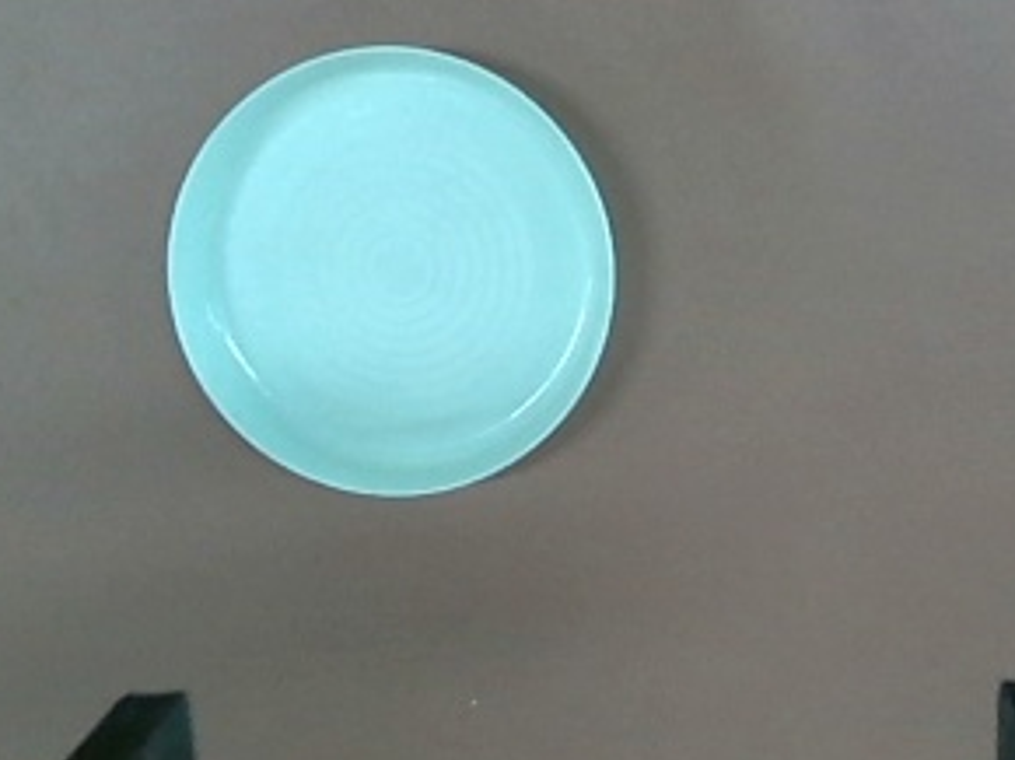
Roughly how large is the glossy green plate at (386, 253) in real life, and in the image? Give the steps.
True span ≈ 18.6 cm
Opposite edges: (392, 47), (392, 495)
Span in pixels = 495 - 47 = 448 px
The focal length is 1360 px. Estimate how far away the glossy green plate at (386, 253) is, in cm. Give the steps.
Depth = focal length * true span / span in pixels = 1360 * 18.6 / 448 = 56.5 cm
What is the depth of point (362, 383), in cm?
57.1
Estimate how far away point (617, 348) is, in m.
0.567
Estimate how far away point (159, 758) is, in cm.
13.9
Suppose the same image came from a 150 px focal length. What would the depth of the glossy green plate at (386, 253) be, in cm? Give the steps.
Depth = focal length * true span / span in pixels = 150 * 18.6 / 448 = 6.2 cm
